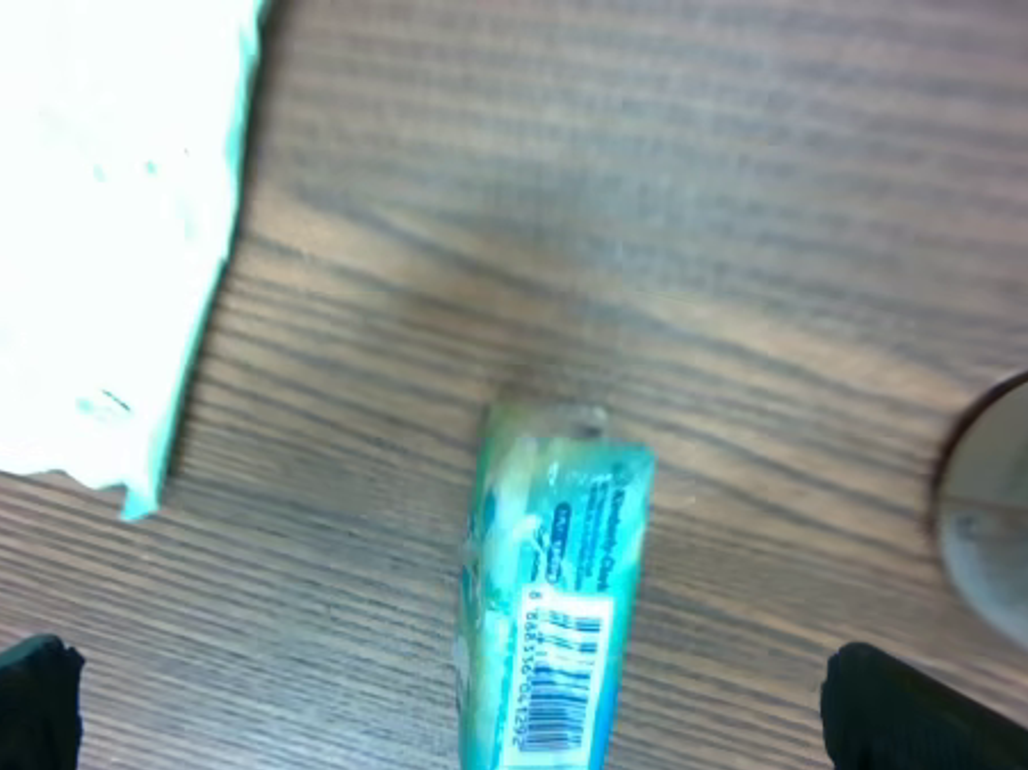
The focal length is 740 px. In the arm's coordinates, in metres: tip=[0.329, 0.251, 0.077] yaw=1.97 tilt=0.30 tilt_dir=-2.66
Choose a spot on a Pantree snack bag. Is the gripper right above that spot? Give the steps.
Pantree snack bag: pixel (37, 169)
Spot straight below the gripper: (474, 582)
Error right in the image ≈ -0.090 m
Error up in the image ≈ 0.075 m
Image right, in the arm's axes = (cos(yaw), sin(yaw)) = (cos(1.97), sin(1.97)) = (-0.389, 0.921)
Image up, in the arm's axes = (-sin(yaw), cos(yaw)) = (-0.921, -0.389)
Move = error right × image right + error up × image up = -0.090 × (-0.389, 0.921) + 0.075 × (-0.921, -0.389) = (-0.034, -0.112) m
Target = tip + move = (0.329, 0.251) + (-0.034, -0.112) = (0.295, 0.139) m
Length of the move = √((-0.034)² + (-0.112)²) = 0.117 m
Lined up (within 0.02 m)? 0.117 ≥ 0.02, so no
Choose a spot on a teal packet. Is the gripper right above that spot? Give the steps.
Teal packet: pixel (559, 493)
Spot straight below the gripper: (474, 582)
Error right in the image ≈ 0.015 m
Error up in the image ≈ 0.017 m
Image right, in the arm's axes = (cos(yaw), sin(yaw)) = (cos(1.97), sin(1.97)) = (-0.389, 0.921)
Image up, in the arm's axes = (-sin(yaw), cos(yaw)) = (-0.921, -0.389)
Move = error right × image right + error up × image up = 0.015 × (-0.389, 0.921) + 0.017 × (-0.921, -0.389) = (-0.021, 0.007) m
Target = tip + move = (0.329, 0.251) + (-0.021, 0.007) = (0.308, 0.258) m
Length of the move = √((-0.021)² + 0.007²) = 0.022 m
Lined up (within 0.02 m)? 0.022 ≥ 0.02, so no
